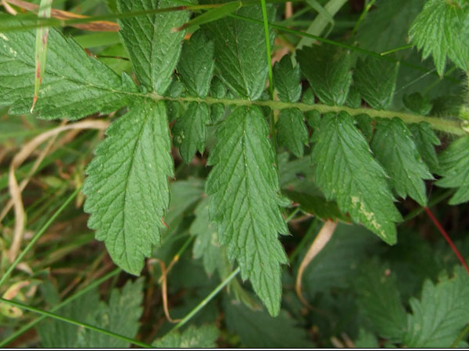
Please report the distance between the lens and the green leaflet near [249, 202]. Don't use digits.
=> seventeen centimetres
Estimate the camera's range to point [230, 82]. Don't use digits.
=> eighteen centimetres
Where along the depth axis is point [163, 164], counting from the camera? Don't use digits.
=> seventeen centimetres
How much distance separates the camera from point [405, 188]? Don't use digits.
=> eighteen centimetres
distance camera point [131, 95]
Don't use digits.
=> eighteen centimetres
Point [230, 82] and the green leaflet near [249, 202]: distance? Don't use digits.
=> three centimetres
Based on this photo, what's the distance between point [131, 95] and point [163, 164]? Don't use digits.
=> two centimetres
